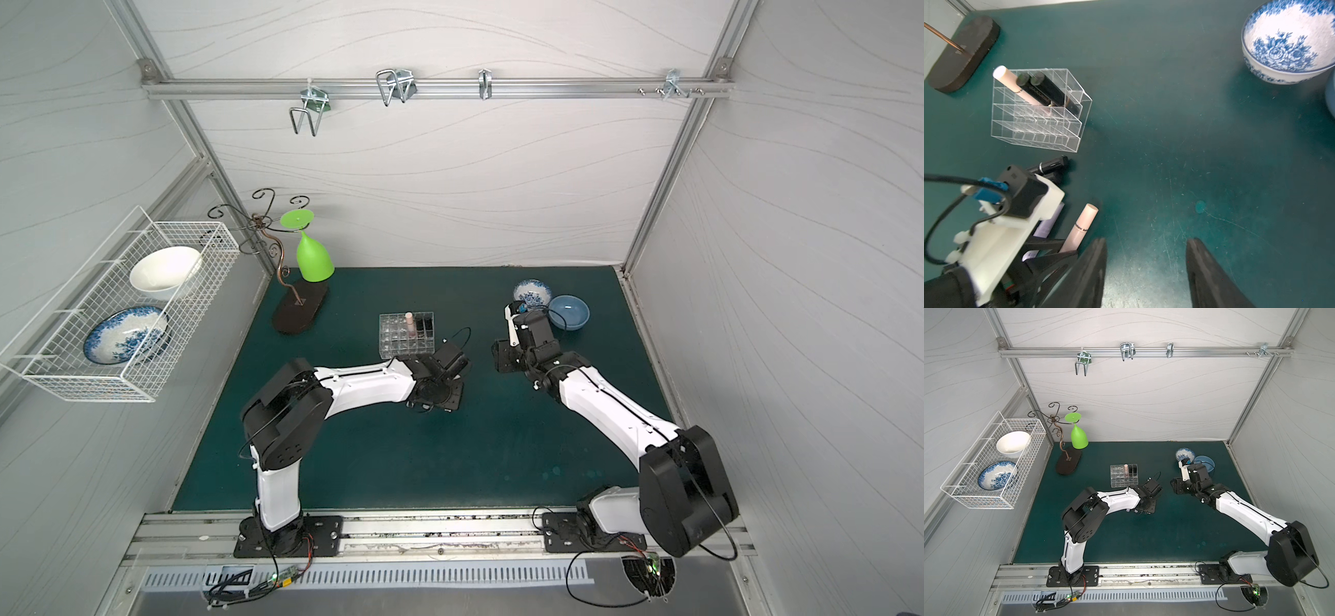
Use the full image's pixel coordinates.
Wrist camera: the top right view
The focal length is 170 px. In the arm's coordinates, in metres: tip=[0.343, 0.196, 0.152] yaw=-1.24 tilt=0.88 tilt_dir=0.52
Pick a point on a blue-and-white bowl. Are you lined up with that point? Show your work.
Blue-and-white bowl: at (1298, 39)
Going straight down, the gripper lands at: (1167, 236)
Gap right in the picture ≈ 0.198 m
Gap up in the picture ≈ 0.240 m
Picture right, in the arm's axes = (cos(yaw), sin(yaw)) = (cos(-1.24), sin(-1.24)) = (0.325, -0.946)
Picture up, in the arm's axes = (-sin(yaw), cos(yaw)) = (0.946, 0.325)
Move = gap right × picture right + gap up × picture up = 0.198 × (0.325, -0.946) + 0.240 × (0.946, 0.325) = (0.291, -0.109) m
New position = tip + move = (0.343, 0.196) + (0.291, -0.109) = (0.634, 0.087) m
Length of the move = √(0.291² + (-0.109)²) = 0.311 m
Lined up (within 0.02 m)? 0.311 ≥ 0.02, so no
